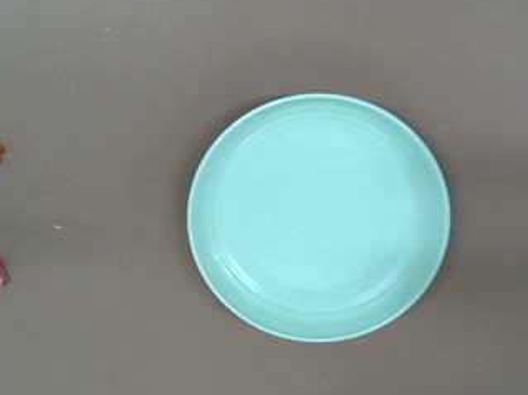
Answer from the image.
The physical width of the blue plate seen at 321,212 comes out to 7.8 inches.
